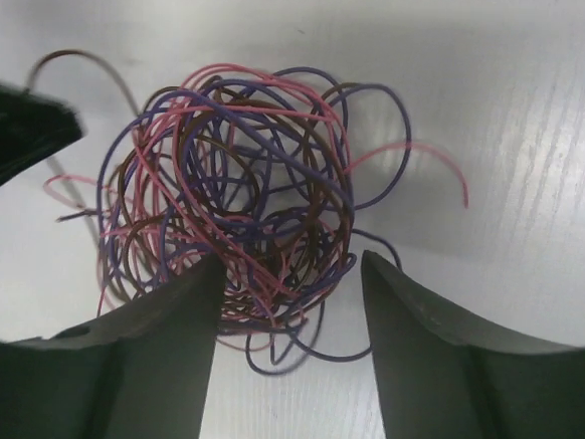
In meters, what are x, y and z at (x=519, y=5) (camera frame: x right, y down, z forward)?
(0.077, -0.073, 0.131)

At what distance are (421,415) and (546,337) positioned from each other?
0.10 meters

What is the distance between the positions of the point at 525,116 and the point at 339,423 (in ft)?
0.51

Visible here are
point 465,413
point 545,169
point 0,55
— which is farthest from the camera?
point 0,55

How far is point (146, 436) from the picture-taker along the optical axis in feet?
0.25

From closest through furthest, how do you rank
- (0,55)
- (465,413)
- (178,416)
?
(465,413) < (178,416) < (0,55)

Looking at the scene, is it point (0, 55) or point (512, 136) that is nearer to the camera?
point (512, 136)

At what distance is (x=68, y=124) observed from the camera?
15.4cm

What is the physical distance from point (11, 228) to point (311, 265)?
0.654ft

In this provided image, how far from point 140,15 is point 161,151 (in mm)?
66

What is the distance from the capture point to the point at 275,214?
169mm

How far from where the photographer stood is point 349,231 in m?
0.15

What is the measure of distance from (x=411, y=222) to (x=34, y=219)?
214 mm

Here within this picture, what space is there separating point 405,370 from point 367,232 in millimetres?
77

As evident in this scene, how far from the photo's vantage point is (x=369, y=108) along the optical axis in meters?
0.15

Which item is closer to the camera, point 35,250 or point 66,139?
point 66,139

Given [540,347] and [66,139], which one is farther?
[66,139]

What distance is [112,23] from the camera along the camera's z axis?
0.19 metres

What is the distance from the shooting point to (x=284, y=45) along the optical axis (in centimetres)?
16.2

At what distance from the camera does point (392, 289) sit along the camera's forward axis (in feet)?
0.35

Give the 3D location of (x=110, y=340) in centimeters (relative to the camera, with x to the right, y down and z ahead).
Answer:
(-3.2, 2.1, 6.8)

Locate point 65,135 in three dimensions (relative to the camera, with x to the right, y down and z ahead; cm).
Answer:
(-8.9, -3.3, 15.4)

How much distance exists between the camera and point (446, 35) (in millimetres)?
141
